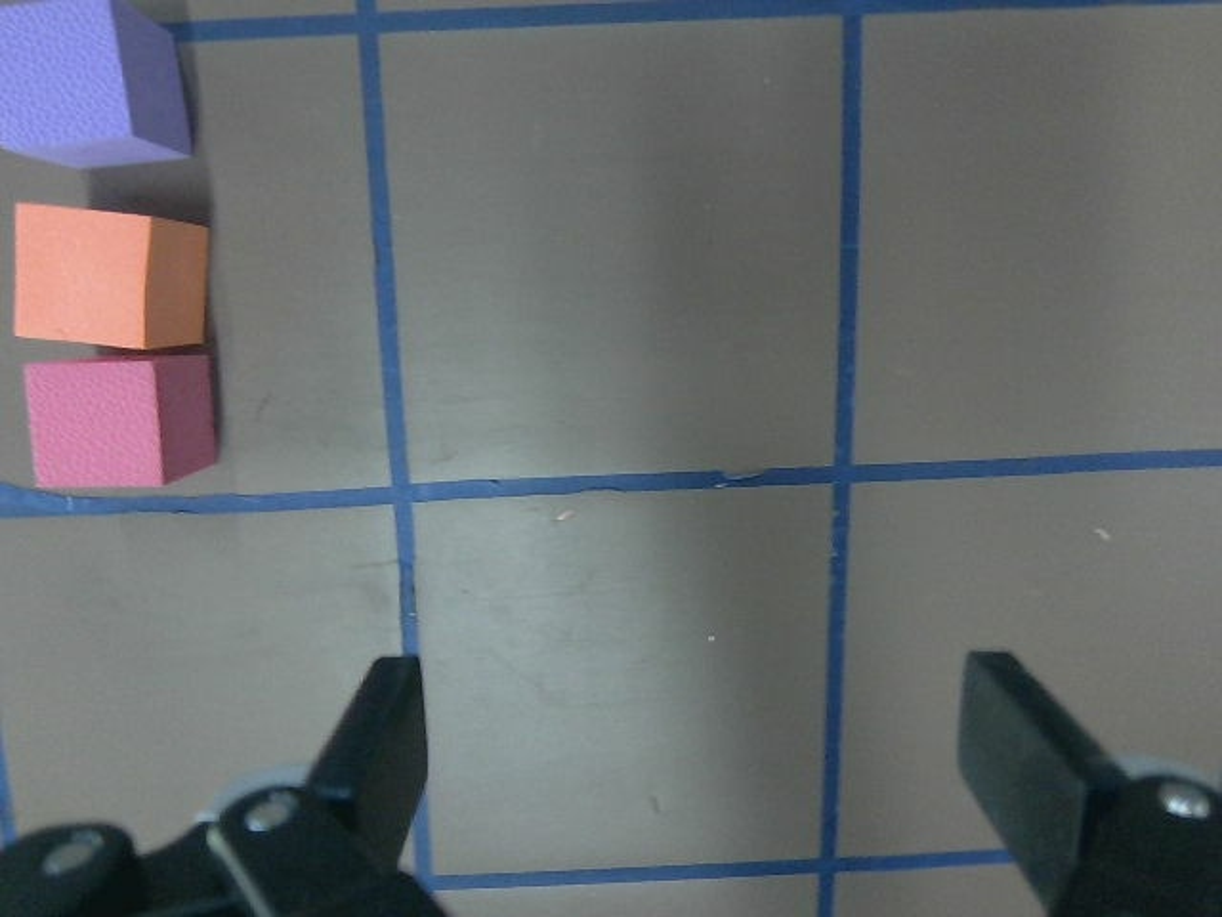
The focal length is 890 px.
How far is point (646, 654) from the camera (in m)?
0.509
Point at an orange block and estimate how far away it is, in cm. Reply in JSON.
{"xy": [104, 277], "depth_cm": 40.7}
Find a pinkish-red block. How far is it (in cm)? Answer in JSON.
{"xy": [117, 421], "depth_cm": 42.0}
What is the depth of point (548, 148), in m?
0.454
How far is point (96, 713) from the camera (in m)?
0.509
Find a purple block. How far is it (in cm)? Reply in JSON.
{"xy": [90, 81], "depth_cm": 38.6}
